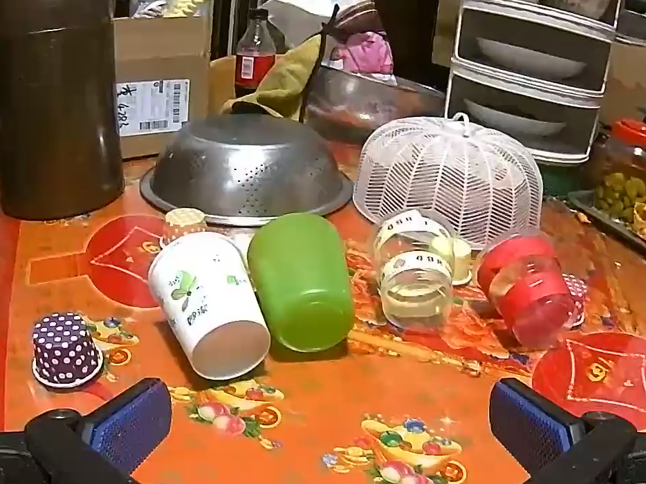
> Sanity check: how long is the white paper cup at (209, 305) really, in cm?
9.8
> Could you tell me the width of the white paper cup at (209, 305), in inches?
2.2
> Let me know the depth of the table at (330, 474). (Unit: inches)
10.3
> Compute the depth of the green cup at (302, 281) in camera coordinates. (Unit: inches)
12.8
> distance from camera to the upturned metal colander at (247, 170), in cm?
51.7
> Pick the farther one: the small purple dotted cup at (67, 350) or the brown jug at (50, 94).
brown jug
